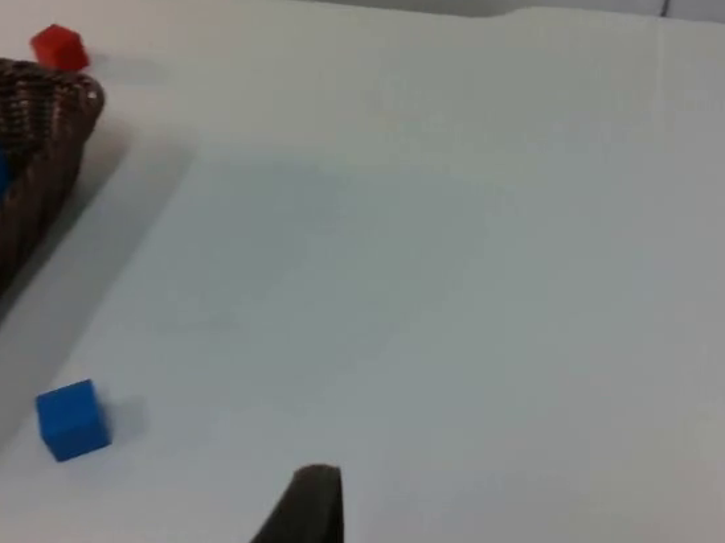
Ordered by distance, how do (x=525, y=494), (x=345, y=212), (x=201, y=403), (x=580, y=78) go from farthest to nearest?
(x=580, y=78)
(x=345, y=212)
(x=201, y=403)
(x=525, y=494)

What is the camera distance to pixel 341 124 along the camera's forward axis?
624 millimetres

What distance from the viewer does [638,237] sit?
0.53 metres

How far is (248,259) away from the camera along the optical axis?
530 mm

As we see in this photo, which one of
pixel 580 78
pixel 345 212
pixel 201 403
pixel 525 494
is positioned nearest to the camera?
pixel 525 494

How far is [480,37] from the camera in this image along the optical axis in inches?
27.56

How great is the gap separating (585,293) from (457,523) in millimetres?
177

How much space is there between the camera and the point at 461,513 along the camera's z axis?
40.5 centimetres

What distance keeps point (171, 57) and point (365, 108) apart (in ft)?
0.59

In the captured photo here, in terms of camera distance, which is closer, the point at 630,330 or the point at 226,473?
the point at 226,473

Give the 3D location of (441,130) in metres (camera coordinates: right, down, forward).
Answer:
(0.060, -0.108, 0.617)

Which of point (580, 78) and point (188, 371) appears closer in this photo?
point (188, 371)

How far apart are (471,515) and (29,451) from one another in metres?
0.24

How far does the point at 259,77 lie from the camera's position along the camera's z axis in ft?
2.19

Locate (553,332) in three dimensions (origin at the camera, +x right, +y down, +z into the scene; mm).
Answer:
(115, 37, 482)

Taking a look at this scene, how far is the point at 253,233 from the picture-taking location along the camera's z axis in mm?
546

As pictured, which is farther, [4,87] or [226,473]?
[4,87]

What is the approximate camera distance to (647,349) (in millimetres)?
472

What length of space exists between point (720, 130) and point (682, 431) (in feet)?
0.90

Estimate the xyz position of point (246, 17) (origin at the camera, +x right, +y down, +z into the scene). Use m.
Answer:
(-0.102, -0.225, 0.730)

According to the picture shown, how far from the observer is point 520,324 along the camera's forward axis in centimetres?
48.7

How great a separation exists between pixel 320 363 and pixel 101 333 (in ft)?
0.45

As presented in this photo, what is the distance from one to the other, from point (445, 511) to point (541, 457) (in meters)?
0.06
